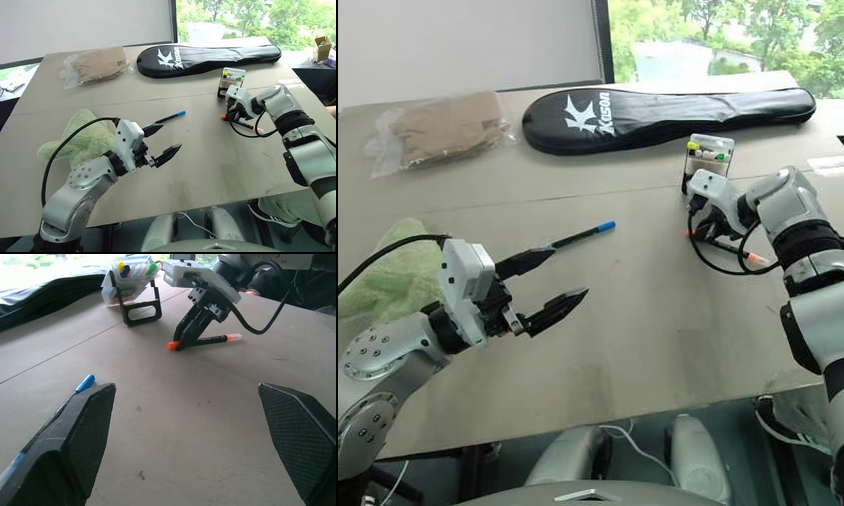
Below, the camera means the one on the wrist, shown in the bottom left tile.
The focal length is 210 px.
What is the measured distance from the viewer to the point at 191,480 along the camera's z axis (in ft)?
0.56

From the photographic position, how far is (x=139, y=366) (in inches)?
11.43

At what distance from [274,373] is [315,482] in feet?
0.86

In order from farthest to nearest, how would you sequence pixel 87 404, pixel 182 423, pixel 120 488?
pixel 182 423, pixel 120 488, pixel 87 404

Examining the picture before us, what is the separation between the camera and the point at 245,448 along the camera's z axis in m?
0.20

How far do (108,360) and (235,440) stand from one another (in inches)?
7.69

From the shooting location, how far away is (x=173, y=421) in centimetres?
21.9

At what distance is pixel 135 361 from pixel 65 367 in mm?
93

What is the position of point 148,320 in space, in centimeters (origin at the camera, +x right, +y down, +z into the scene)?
(-3.8, -11.3, 39.3)

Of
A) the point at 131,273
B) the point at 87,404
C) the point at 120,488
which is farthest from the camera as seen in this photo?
the point at 131,273

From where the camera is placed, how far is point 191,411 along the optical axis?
23.3 centimetres

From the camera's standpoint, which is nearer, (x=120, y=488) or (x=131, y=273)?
(x=120, y=488)

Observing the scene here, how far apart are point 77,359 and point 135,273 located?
0.535ft

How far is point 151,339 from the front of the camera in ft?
1.15

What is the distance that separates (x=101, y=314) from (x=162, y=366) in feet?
0.66

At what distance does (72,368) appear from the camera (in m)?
0.27

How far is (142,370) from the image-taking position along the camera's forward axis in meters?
0.28

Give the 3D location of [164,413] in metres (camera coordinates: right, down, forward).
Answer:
(-0.004, 0.035, 0.228)

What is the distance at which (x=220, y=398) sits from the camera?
0.25 m

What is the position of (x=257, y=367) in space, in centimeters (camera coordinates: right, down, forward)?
(13.1, -1.9, 30.5)

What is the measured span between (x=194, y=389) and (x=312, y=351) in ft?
0.79

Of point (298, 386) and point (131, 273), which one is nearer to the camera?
point (298, 386)

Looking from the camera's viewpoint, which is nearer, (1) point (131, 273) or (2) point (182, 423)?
(2) point (182, 423)
